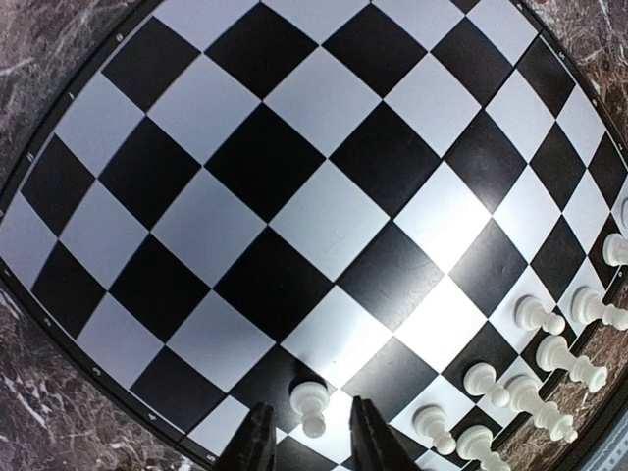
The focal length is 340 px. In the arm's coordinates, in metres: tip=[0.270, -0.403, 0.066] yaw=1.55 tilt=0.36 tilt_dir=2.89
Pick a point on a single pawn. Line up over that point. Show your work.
Single pawn: pixel (311, 402)
Going straight down, the gripper lands at: (305, 368)
Gap right in the picture ≈ 0.001 m
Gap up in the picture ≈ -0.013 m
Picture right, in the arm's axes = (cos(yaw), sin(yaw)) = (cos(1.55), sin(1.55)) = (0.021, 1.000)
Picture up, in the arm's axes = (-sin(yaw), cos(yaw)) = (-1.000, 0.021)
Move = gap right × picture right + gap up × picture up = 0.001 × (0.021, 1.000) + (-0.013) × (-1.000, 0.021) = (0.013, 0.001) m
Target = tip + move = (0.270, -0.403) + (0.013, 0.001) = (0.283, -0.402) m
Distance to move = √(0.013² + 0.001²) = 0.013 m
Lined up before moving (within 0.02 m)? 0.013 < 0.02, so yes
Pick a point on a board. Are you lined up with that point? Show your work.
Board: pixel (295, 196)
Going straight down, the gripper lands at: (305, 368)
Gap right in the picture ≈ -0.002 m
Gap up in the picture ≈ 0.066 m
Picture right, in the arm's axes = (cos(yaw), sin(yaw)) = (cos(1.55), sin(1.55)) = (0.021, 1.000)
Picture up, in the arm's axes = (-sin(yaw), cos(yaw)) = (-1.000, 0.021)
Move = gap right × picture right + gap up × picture up = -0.002 × (0.021, 1.000) + 0.066 × (-1.000, 0.021) = (-0.066, -0.001) m
Target = tip + move = (0.270, -0.403) + (-0.066, -0.001) = (0.204, -0.404) m
Distance to move = √((-0.066)² + (-0.001)²) = 0.066 m
Lined up (within 0.02 m)? 0.066 ≥ 0.02, so no
